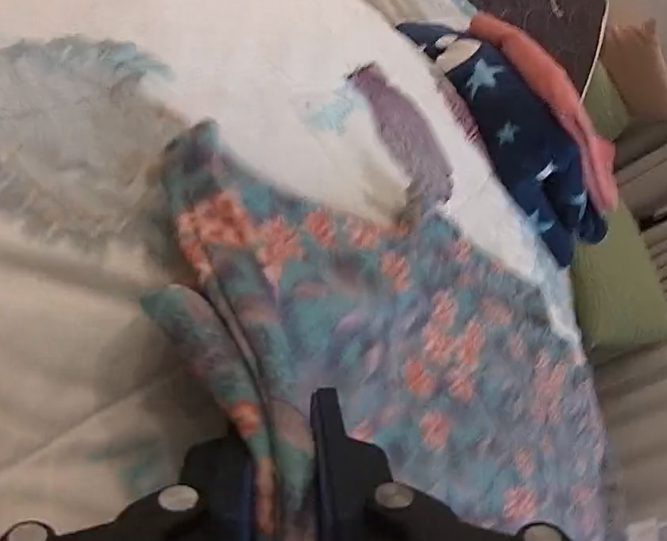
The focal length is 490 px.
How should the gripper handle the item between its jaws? Lift it gently, without snagging it
How much distance lies between the green pillow at (618, 297) and the teal floral garment at (408, 329), point to point? I'd say 44.3in.
Which is closer: the spot at pixel (9, 292), the spot at pixel (156, 511)? Closer: the spot at pixel (156, 511)
Distance of the teal floral garment at (408, 329) from the lens? Looks like 8.2in.
From where this photo was taken, how far away is the green pillow at (618, 297)? Around 42.9in.
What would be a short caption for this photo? Robot gripper picking up laundry on a bed
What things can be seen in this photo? A black gripper, a teal floral cloth, a navy cloth with stars, a coral-coloured cloth, a pale patterned bedcover and something green at the side.
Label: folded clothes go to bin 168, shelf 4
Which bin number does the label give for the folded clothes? Bin 168
